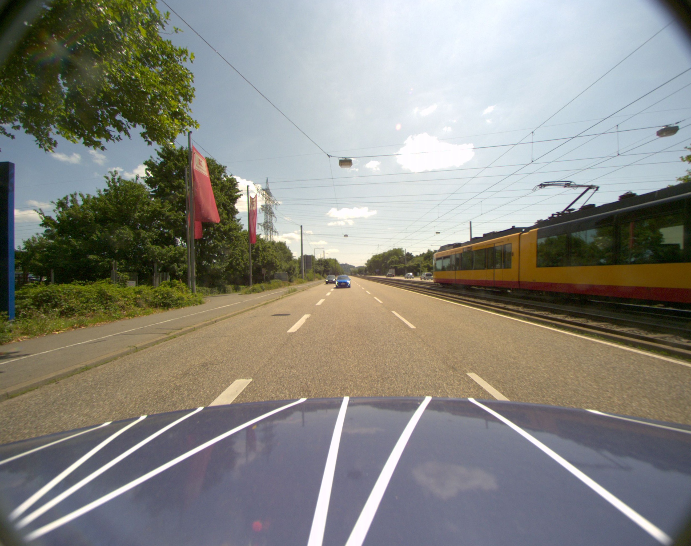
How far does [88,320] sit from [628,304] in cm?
1807

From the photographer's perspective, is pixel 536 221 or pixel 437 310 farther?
pixel 536 221

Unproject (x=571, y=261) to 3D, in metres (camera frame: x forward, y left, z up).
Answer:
(9.49, -8.78, 0.55)

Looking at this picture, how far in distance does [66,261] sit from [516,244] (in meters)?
27.1

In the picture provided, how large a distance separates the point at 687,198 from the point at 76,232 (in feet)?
98.7

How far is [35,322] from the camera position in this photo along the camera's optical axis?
25.8 feet

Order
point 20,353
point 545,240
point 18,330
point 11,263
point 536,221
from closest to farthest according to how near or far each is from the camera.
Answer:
point 20,353, point 11,263, point 18,330, point 545,240, point 536,221

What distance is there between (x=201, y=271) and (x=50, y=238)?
963 cm

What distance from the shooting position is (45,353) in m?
5.43

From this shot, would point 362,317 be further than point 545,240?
No

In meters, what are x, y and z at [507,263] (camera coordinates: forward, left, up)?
(13.21, -8.75, 0.66)

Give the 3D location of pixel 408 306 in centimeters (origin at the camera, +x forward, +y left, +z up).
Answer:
(1137, -288, -146)

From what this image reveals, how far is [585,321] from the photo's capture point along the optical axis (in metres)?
7.81

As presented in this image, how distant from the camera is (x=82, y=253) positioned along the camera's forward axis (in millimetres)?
15568

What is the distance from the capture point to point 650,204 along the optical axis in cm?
703

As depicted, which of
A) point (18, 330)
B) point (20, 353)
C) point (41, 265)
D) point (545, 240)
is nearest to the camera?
point (20, 353)

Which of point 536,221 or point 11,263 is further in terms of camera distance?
point 536,221

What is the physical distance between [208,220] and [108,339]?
30.4 feet

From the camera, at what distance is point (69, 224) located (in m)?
17.2

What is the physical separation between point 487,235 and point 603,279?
7.98 meters

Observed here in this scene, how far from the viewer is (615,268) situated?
311 inches

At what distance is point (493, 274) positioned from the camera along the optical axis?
14286 millimetres

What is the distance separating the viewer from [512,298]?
13513 mm
